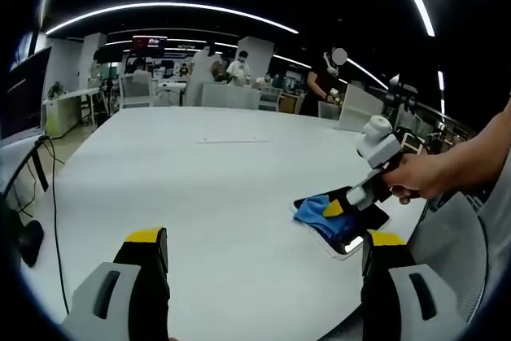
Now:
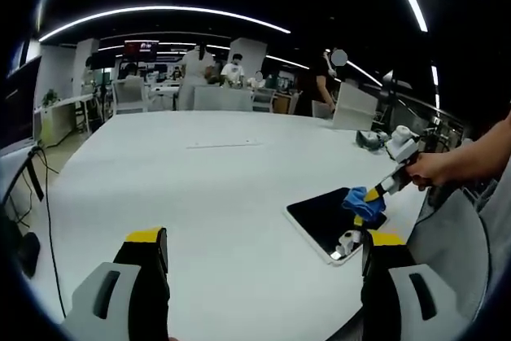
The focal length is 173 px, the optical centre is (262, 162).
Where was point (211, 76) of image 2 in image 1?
[218, 74]
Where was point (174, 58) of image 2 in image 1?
[181, 54]
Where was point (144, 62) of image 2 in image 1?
[151, 57]
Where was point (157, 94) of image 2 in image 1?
[164, 90]
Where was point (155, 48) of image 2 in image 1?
[162, 44]
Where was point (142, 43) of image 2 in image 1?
[150, 39]
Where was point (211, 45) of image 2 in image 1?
[218, 43]
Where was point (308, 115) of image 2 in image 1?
[314, 115]
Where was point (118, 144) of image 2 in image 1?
[125, 137]
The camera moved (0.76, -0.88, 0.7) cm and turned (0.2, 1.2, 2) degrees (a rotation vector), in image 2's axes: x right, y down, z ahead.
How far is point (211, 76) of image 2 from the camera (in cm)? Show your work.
In image 1: (218, 74)
Lens distortion: too large to triangulate
Depth ≈ 241.5 cm
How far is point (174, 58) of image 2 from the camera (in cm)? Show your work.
In image 1: (181, 54)
Lens distortion: too large to triangulate
Depth ≈ 331.7 cm
